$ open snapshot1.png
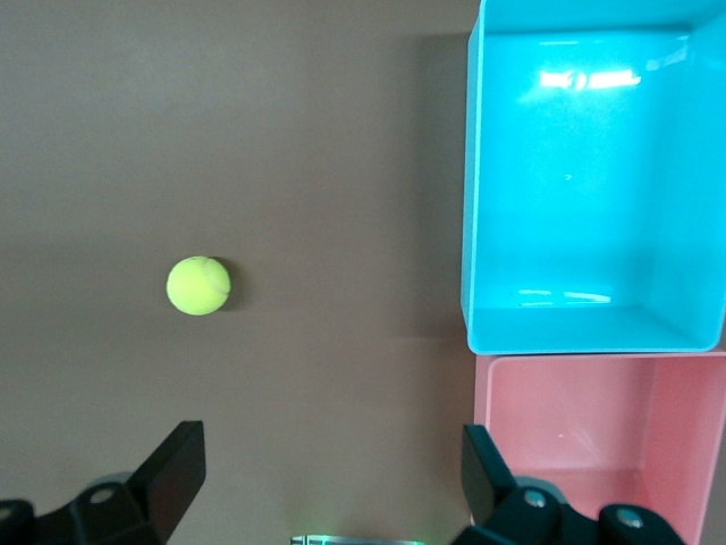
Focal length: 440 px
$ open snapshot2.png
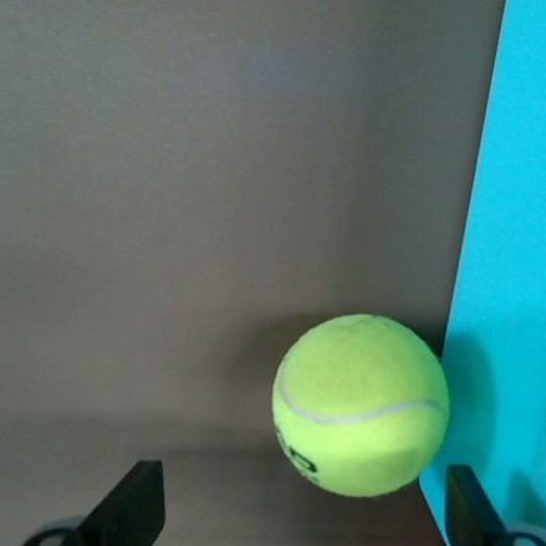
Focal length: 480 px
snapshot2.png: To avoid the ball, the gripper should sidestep left.
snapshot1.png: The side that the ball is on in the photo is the left.
